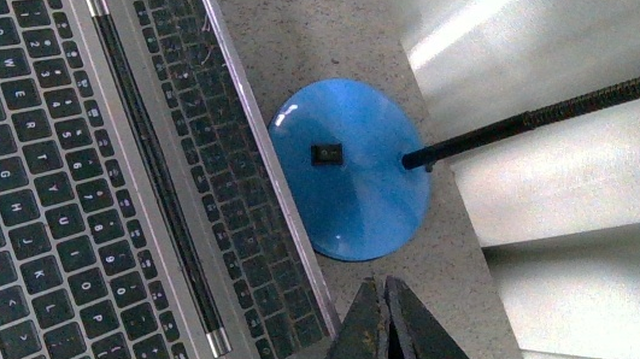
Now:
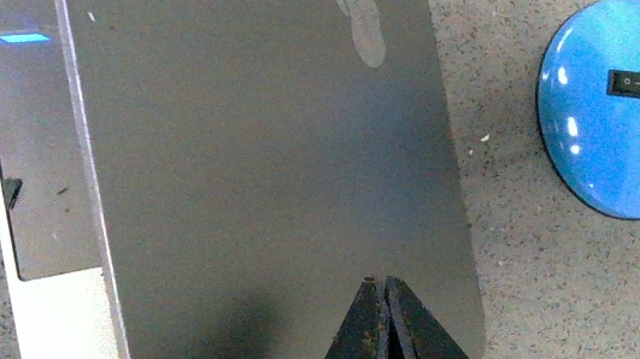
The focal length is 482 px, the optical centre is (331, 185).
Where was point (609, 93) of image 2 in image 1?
[313, 164]
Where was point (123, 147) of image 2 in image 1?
moved
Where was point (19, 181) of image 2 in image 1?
out of view
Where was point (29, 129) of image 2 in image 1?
out of view
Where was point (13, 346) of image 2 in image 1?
out of view
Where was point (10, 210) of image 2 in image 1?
out of view
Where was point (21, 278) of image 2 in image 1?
out of view
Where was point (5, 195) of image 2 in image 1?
out of view
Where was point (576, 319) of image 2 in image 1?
hidden
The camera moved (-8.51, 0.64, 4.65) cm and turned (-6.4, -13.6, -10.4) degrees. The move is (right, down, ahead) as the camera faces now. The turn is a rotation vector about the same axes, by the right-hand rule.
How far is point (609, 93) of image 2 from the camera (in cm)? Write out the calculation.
Match in image 1: (313, 164)
Lens distortion: small
Corrected for the turn = (313, 164) rotated by (6.4, 13.6, 10.4) degrees = (438, 116)
Parallax in x = 438 − 609 = -171 px
Pixels from centre = 438 − 331 = 107 px
Depth = (focal length × move right − pixels from centre × move ahead) / parallax = (482 × (-8.51) − 107 × 4.65) / (-171) = (-4101.82 − 497.55) / (-171) = -4599.37 / (-171) = 26.9 cm
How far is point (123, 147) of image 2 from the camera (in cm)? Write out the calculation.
Match in image 1: it moved, so can't triangulate
Depth by eye ≈ 8.8 cm
